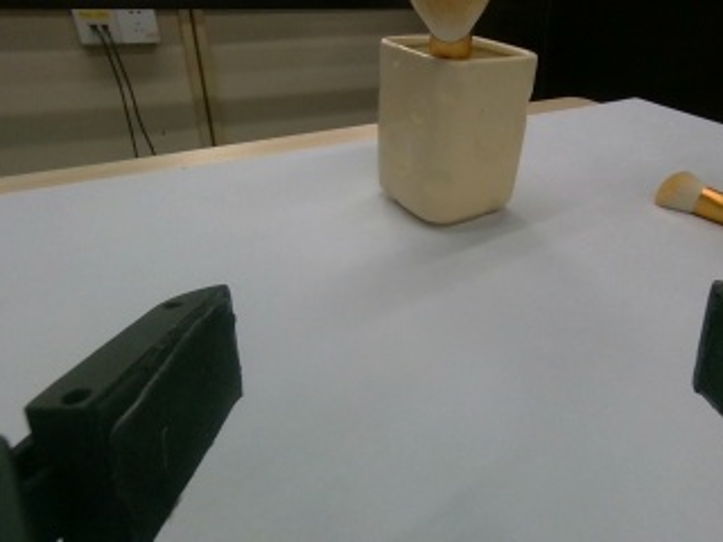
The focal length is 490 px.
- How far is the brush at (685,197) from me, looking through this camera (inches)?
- 14.7 inches.
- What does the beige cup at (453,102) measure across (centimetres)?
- 9.5 centimetres.
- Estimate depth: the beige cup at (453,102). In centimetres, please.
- 28.3 centimetres.
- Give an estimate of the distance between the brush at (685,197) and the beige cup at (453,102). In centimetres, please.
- 21.0 centimetres.
